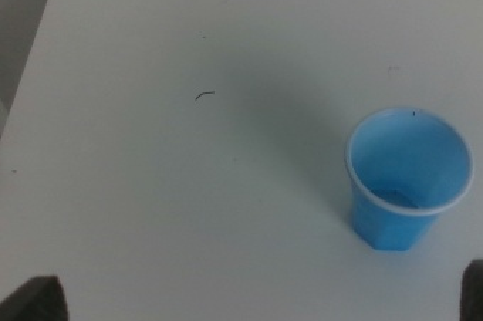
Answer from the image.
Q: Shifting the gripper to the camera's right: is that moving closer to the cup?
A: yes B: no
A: A
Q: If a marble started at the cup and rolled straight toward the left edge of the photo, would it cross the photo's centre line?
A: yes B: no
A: A
